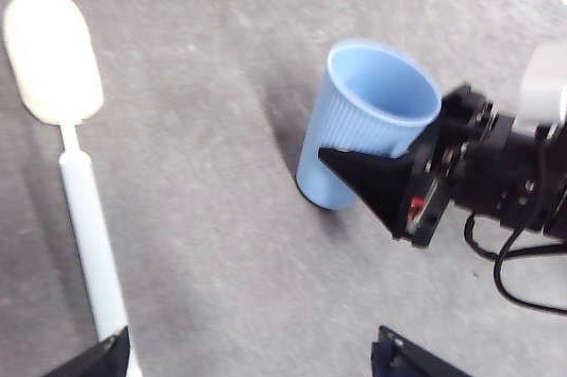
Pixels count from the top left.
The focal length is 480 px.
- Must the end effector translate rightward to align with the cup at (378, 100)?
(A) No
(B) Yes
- B
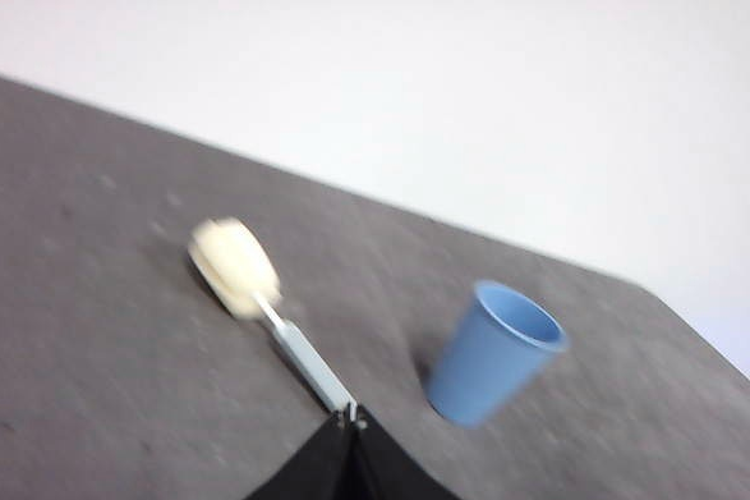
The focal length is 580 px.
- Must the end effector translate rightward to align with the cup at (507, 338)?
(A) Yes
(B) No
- A
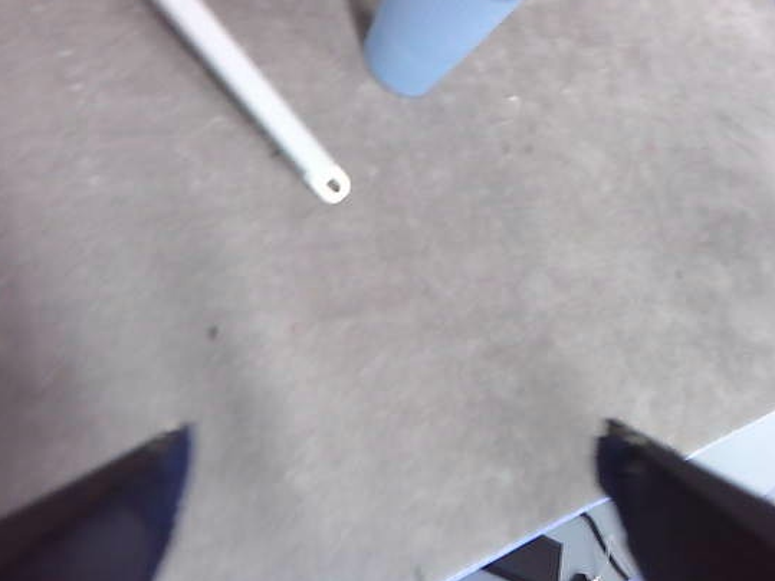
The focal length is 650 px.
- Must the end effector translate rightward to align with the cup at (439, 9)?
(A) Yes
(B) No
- A
